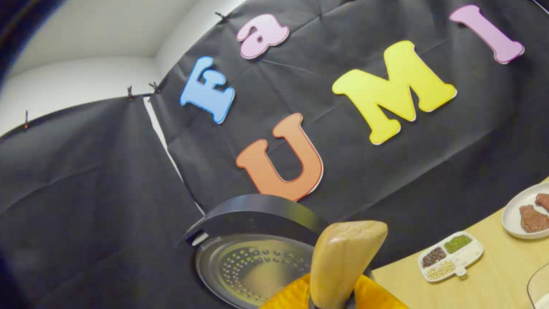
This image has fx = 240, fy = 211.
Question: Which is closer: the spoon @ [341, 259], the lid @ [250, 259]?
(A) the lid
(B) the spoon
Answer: B

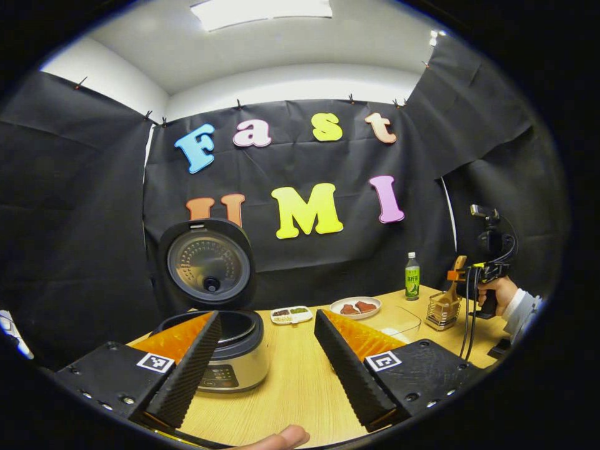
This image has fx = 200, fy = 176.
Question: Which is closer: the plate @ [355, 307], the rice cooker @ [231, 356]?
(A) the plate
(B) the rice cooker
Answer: B

